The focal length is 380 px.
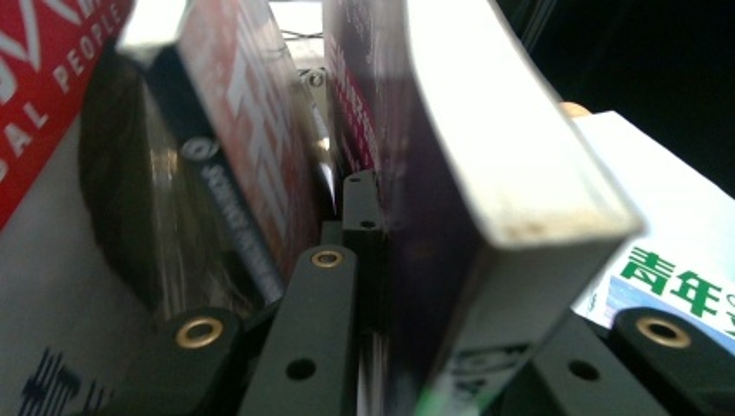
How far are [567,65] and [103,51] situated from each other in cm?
172.1

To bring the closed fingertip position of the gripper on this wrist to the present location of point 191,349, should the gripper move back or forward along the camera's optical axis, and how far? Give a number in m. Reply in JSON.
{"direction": "back", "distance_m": 0.053}

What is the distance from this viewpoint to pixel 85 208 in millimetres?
102

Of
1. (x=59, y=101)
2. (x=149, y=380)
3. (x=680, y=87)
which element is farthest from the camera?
(x=680, y=87)

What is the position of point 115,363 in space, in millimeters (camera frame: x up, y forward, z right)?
(-45, 108, -73)

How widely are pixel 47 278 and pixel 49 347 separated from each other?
0.051ft

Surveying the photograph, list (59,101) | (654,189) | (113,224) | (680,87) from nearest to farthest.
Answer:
(59,101), (113,224), (654,189), (680,87)

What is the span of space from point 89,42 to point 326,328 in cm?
11.6

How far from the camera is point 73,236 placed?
0.096m

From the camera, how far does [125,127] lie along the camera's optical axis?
13.1 centimetres

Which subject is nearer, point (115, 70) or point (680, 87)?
point (115, 70)

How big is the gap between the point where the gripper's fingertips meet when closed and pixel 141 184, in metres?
0.099

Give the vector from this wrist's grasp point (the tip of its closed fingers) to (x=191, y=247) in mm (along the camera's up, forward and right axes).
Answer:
(-13, 74, -97)

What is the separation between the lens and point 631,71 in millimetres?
1289

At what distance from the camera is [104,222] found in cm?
11.2

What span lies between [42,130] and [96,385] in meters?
0.066

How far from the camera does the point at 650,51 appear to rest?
1227mm

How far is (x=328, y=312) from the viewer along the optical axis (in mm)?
64

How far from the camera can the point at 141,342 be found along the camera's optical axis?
0.125 m

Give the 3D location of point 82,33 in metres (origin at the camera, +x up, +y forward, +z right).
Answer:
(0.051, 0.110, -0.084)

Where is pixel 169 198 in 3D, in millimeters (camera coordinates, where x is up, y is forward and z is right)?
(4, 164, -86)

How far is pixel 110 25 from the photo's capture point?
0.127 m

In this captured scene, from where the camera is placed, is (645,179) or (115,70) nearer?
(115,70)

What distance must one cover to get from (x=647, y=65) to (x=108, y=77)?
157.8cm

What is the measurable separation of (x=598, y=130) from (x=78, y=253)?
0.641 meters

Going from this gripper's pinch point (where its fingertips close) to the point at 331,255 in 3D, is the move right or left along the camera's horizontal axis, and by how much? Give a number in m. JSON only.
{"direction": "left", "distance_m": 0.018}

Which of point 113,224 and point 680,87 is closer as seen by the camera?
point 113,224
